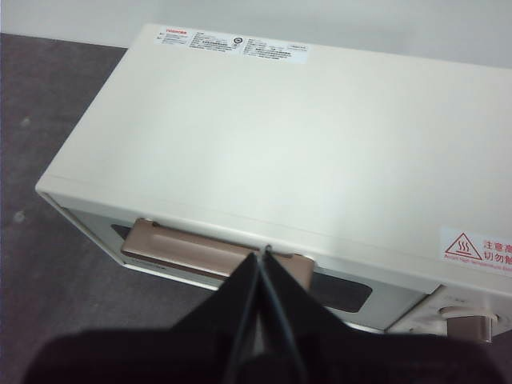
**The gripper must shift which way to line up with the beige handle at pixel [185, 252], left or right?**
Left

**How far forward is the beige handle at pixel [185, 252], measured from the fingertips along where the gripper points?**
About 100 mm

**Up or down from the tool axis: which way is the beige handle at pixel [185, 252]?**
Down

